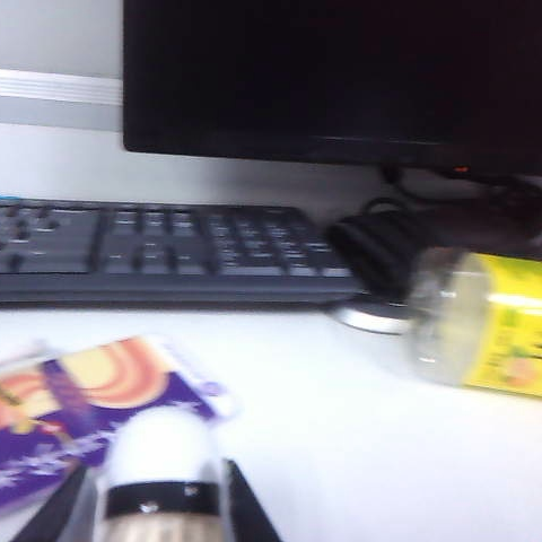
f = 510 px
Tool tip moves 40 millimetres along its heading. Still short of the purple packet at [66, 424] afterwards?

Yes

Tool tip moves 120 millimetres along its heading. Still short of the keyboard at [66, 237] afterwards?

Yes

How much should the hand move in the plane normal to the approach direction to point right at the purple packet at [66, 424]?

46 millimetres to the left; 65 millimetres down

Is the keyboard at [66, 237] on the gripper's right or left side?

Left

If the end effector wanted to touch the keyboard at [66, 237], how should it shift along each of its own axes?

78 millimetres to the left; 51 millimetres down; 212 millimetres forward

